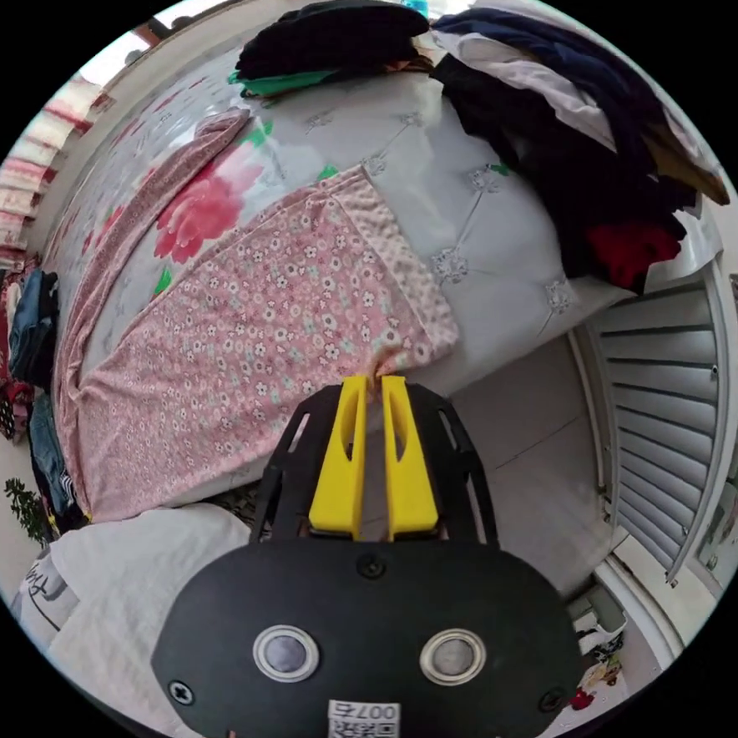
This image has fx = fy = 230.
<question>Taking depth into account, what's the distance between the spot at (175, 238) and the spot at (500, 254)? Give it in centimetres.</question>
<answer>It's about 35.8 centimetres.</answer>
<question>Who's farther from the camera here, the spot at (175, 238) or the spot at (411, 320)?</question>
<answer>Looks like the spot at (175, 238).</answer>
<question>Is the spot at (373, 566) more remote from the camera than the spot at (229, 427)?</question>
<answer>No</answer>
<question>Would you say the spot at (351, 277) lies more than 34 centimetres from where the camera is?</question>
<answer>No</answer>
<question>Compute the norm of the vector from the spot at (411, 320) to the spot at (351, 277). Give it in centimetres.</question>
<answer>I'd say 5.5 centimetres.</answer>
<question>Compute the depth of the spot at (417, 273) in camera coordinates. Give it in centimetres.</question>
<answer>Close to 16.3 centimetres.</answer>
